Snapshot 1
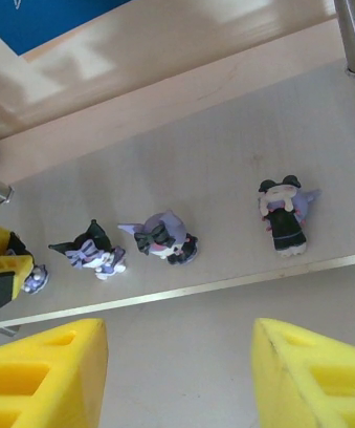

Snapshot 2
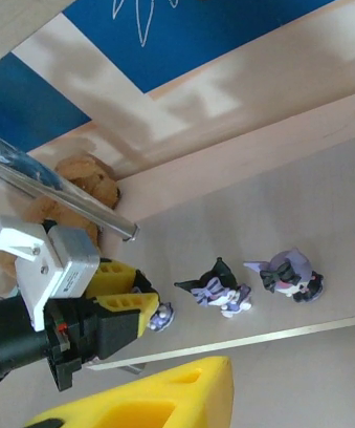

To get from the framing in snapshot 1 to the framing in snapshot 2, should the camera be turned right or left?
Left.
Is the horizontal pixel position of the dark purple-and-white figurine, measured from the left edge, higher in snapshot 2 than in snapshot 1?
Yes.
